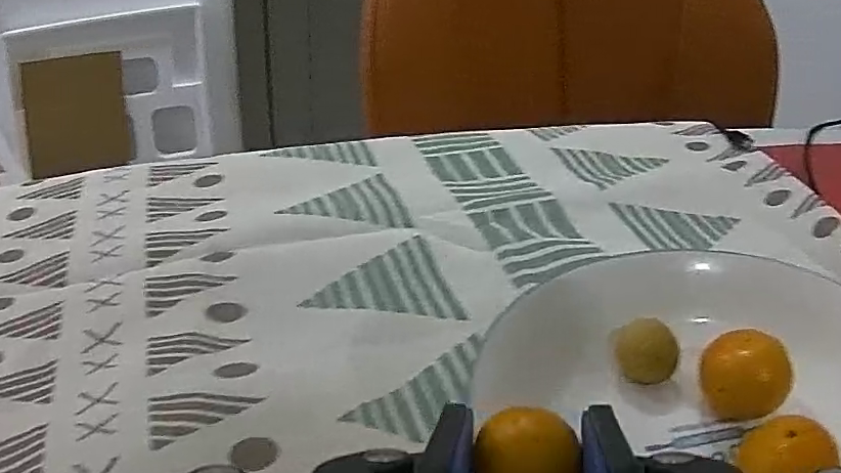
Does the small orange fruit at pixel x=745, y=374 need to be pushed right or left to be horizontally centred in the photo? Left
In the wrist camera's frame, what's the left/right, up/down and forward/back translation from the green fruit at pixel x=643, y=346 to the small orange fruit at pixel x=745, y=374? Right 37 mm, down 9 mm, back 23 mm
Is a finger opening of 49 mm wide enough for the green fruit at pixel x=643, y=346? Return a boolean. True
